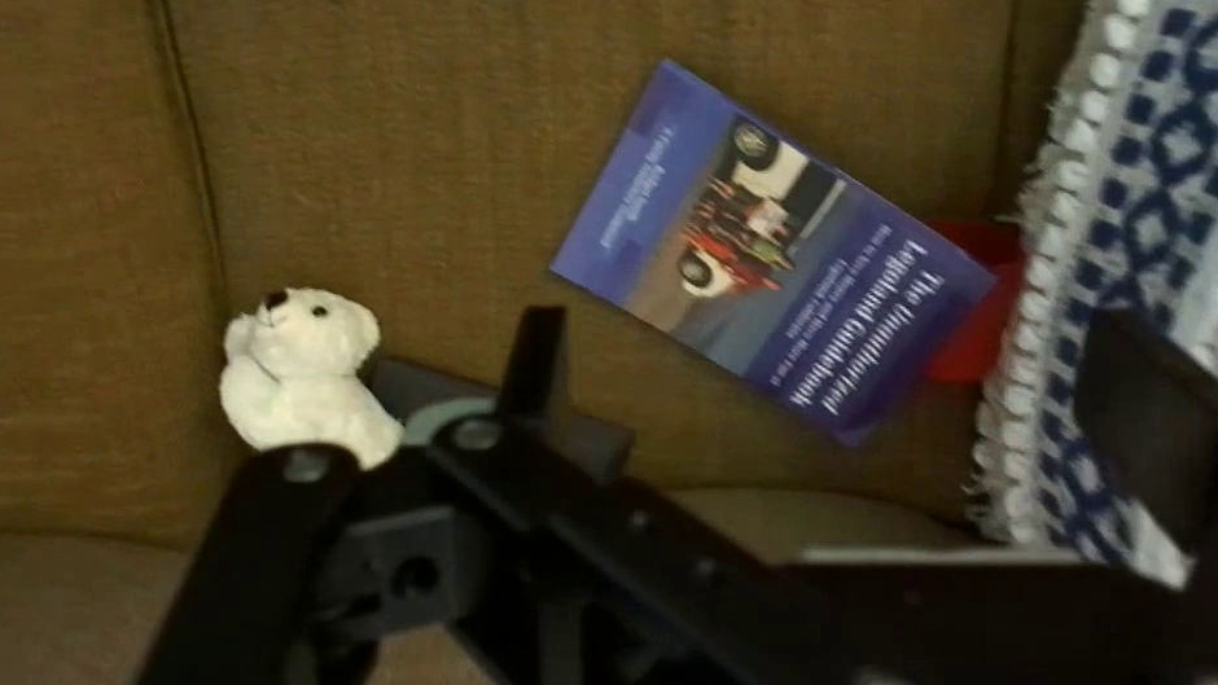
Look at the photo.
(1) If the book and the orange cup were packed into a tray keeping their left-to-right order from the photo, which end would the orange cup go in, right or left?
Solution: right
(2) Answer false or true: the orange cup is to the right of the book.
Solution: true
